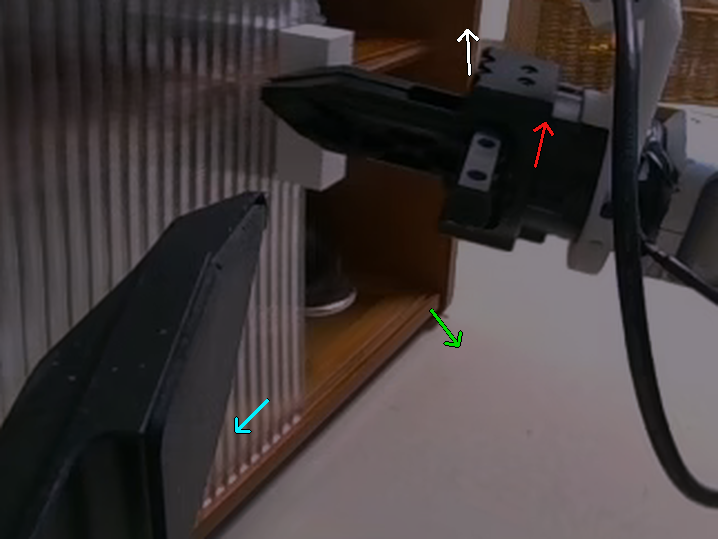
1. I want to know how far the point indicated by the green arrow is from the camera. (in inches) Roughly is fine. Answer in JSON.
{"estimate_in": 19}
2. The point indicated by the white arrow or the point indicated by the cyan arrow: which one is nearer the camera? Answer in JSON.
{"estimate": "point indicated by the cyan arrow"}
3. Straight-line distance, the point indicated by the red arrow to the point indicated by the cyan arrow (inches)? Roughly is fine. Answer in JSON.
{"estimate_in": 7}
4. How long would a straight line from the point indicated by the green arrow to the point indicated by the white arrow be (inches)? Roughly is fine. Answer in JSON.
{"estimate_in": 7}
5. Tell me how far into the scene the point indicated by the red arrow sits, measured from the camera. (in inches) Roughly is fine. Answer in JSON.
{"estimate_in": 10}
